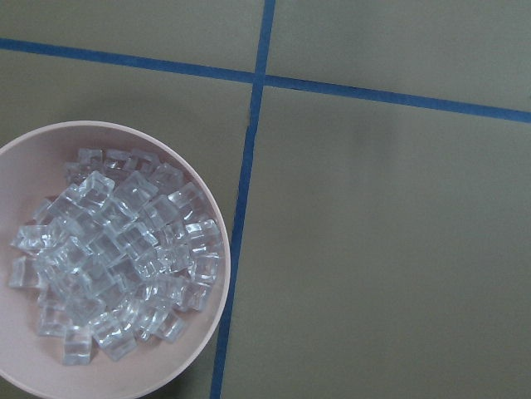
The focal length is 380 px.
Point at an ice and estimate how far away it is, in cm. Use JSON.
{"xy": [76, 344], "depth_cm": 31.2}
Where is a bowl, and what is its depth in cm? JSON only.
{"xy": [31, 160], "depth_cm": 29.1}
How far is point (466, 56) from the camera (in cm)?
36.3
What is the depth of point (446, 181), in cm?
36.7
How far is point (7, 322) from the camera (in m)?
0.303
